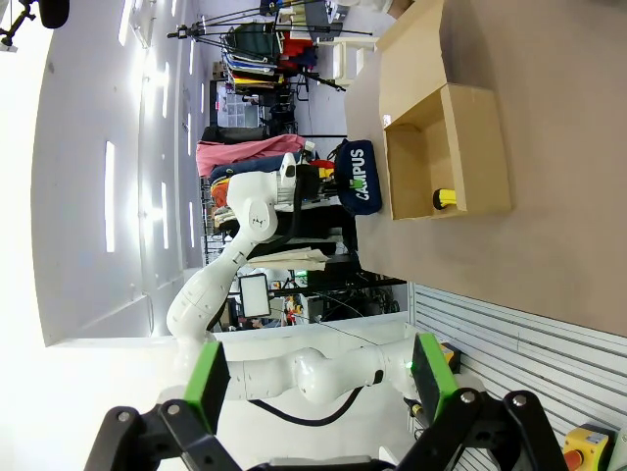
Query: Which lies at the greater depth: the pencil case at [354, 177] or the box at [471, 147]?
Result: pencil case
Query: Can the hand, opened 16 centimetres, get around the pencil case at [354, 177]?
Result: Yes
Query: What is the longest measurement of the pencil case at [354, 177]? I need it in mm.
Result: 204
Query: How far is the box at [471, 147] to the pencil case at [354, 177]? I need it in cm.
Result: 49.2
